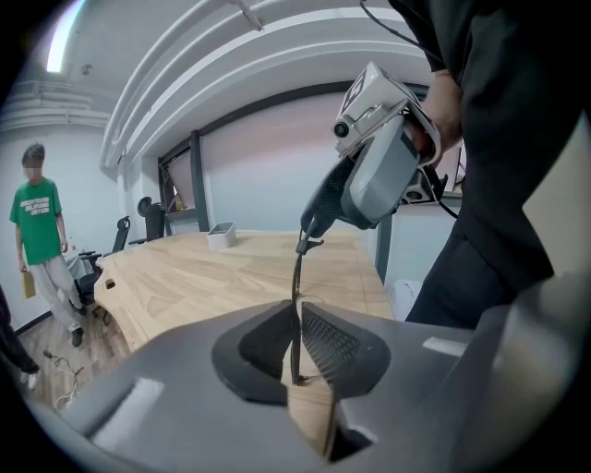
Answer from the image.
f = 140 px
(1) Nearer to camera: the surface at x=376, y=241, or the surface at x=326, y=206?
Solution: That's the surface at x=326, y=206.
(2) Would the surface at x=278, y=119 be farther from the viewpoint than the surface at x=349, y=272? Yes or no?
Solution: Yes
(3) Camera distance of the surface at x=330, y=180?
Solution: 0.134 m.
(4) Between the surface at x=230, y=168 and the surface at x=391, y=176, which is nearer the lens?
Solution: The nearer one is the surface at x=391, y=176.
